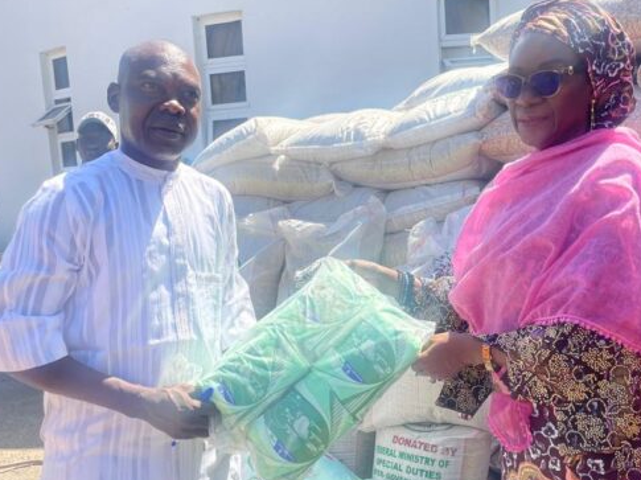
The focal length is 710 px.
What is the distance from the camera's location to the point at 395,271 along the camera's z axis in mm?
2003

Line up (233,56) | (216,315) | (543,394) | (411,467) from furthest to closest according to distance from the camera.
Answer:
(233,56), (411,467), (216,315), (543,394)

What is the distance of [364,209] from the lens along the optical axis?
128 inches

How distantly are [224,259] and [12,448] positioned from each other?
3873 mm

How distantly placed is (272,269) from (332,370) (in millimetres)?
2036

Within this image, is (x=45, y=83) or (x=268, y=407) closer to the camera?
(x=268, y=407)

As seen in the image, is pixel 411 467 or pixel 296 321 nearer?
pixel 296 321

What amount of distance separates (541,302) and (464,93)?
201 cm

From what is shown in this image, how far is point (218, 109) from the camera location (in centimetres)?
669

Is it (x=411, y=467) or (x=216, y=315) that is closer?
(x=216, y=315)

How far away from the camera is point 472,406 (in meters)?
1.75

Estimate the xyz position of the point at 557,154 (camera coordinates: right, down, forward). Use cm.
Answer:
(48, -18, 143)

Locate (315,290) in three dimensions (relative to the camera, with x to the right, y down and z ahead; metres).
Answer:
(-0.01, 0.11, 1.58)

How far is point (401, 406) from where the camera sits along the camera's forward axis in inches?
105

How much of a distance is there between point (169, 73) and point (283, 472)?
878mm

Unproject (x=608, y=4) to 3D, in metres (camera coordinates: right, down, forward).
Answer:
(1.05, -0.85, 2.55)

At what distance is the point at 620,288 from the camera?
127cm

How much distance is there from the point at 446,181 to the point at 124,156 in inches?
75.0

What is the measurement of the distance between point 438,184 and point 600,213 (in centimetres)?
194

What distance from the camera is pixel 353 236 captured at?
3.15 m

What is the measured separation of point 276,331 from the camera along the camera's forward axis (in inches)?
59.2

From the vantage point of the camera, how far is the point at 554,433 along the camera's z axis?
4.58 ft

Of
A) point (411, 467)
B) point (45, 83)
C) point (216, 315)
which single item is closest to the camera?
point (216, 315)
